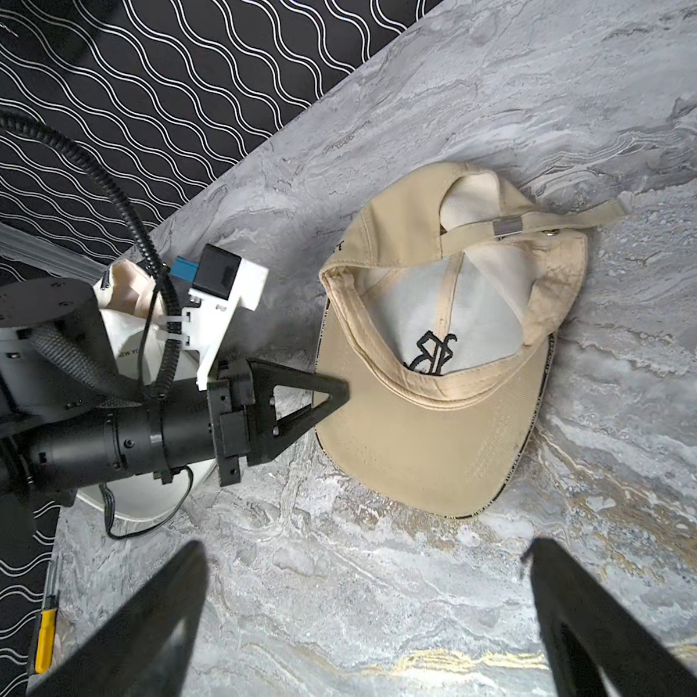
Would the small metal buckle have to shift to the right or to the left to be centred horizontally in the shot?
left
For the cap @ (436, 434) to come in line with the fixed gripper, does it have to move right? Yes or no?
no
